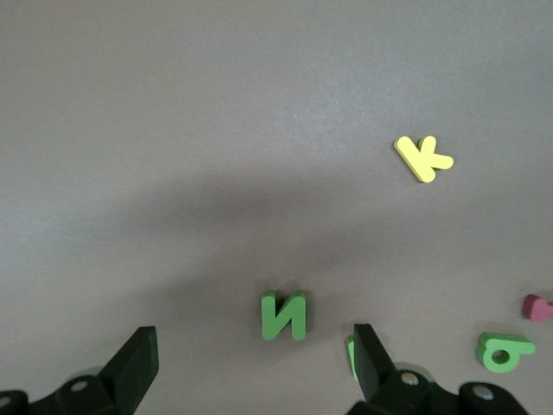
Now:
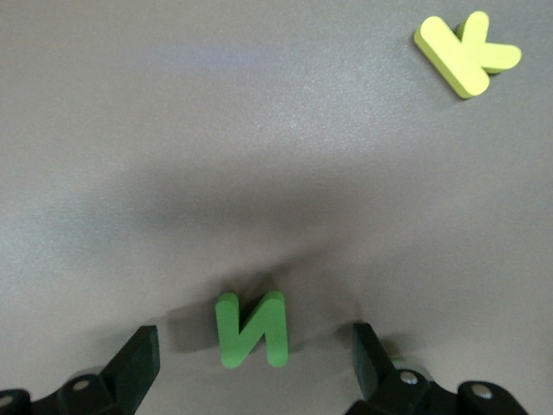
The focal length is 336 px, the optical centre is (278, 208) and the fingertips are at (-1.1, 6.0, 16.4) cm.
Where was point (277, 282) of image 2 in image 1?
[301, 286]
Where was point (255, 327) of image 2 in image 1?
[285, 314]
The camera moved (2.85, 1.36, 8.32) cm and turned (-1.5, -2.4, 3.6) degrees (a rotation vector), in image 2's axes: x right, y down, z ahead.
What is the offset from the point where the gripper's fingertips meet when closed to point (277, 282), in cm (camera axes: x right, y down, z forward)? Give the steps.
In image 1: (301, 286)
Lens distortion: small
Corrected for the turn = (301, 286) rotated by (1.5, 2.4, -3.6) degrees = (320, 275)
Disparity in x = 320 - 277 = 43 px
Pixels from centre = 320 - 278 = 42 px
Depth = (focal length * move right - pixels from centre * move ahead) / disparity = (336 * 2.85 - 42 * 8.32) / 43 = (957.6 - 349.44) / 43 = 608.16 / 43 = 14.1 cm
Right of the camera = (x - centre x) * depth / focal length = (277 - 278) * 14.1 / 336 = 0.0 cm
Down from the camera = (y - centre y) * depth / focal length = (282 - 208) * 14.1 / 336 = 3.1 cm
From the fingertips = (right, down, depth) - fingertips = (0.0, 3.1, 14.1) - (-1.1, 6.0, 16.4) = (1.1, -2.9, -2.3) cm
Is that point where the fingertips would close? no
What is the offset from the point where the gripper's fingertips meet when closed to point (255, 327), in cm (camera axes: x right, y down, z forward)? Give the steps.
In image 1: (285, 314)
Lens distortion: small
Corrected for the turn = (285, 314) rotated by (1.5, 2.4, -3.6) degrees = (305, 304)
Disparity in x = 305 - 255 = 50 px
Pixels from centre = 305 - 278 = 27 px
Depth = (focal length * move right - pixels from centre * move ahead) / disparity = (336 * 2.85 - 27 * 8.32) / 50 = (957.6 - 224.64) / 50 = 732.96 / 50 = 14.7 cm
Right of the camera = (x - centre x) * depth / focal length = (255 - 278) * 14.7 / 336 = -1.0 cm
Down from the camera = (y - centre y) * depth / focal length = (327 - 208) * 14.7 / 336 = 5.2 cm
From the fingertips = (right, down, depth) - fingertips = (-1.0, 5.2, 14.7) - (-1.1, 6.0, 16.4) = (0.1, -0.8, -1.7) cm
Is that point where the fingertips would close? yes
